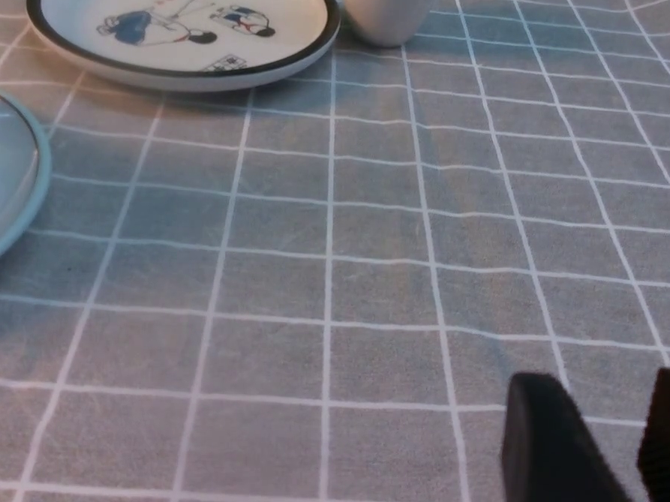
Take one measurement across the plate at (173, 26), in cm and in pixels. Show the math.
Real span ≈ 17.7 cm
Edge pixels: (33, 27), (339, 27)
Span in the image = 339 − 33 = 306 px
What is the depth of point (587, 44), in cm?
50.1
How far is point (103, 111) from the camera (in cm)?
37.1
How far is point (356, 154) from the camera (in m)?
0.369
